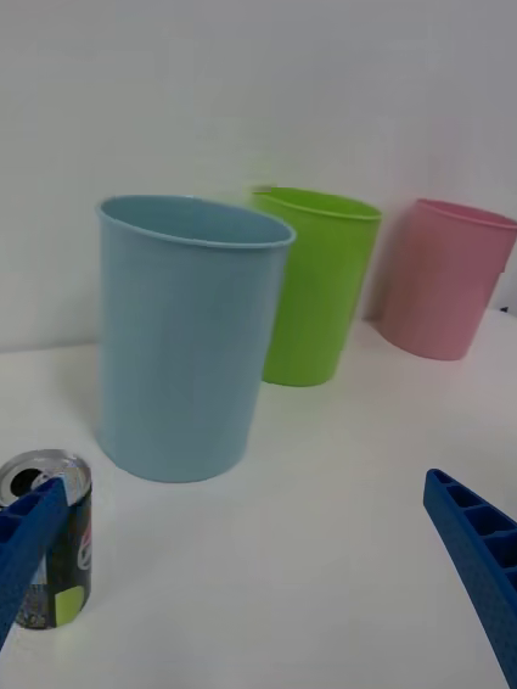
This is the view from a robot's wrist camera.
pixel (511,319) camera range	100.5 centimeters
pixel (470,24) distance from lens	68.4 centimeters
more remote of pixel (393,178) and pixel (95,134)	pixel (393,178)
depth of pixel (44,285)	56.6 centimeters
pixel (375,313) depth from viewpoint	86.3 centimeters
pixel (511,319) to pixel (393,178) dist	46.6 centimeters
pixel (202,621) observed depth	31.2 centimeters
